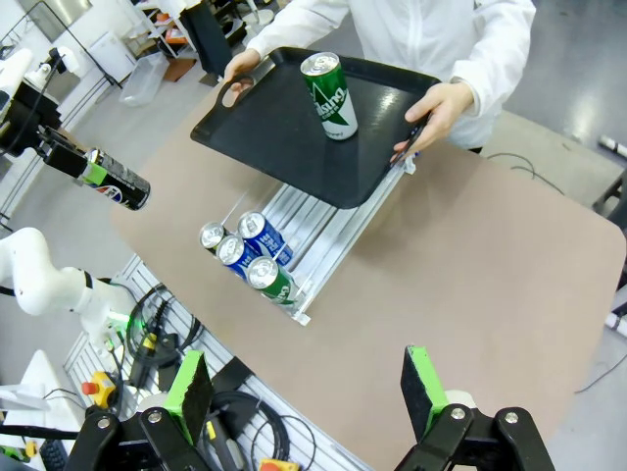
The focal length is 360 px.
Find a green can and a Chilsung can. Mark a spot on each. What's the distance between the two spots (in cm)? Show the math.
Green can: pixel (266, 277), depth ≈ 52.6 cm
Chilsung can: pixel (320, 69), depth ≈ 44.7 cm
Difference across the image ≈ 29.8 cm
Depth difference = 52.6 - 44.7 = 7.9 cm
Straight-line distance = sqrt(difference across the image^2 + depth difference^2) = sqrt(29.8^2 + 7.9^2) = 30.8 cm
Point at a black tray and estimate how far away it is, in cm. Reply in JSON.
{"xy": [270, 131], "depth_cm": 61.7}
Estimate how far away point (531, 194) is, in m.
0.592
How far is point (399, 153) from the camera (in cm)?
48.0
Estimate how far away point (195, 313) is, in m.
0.710
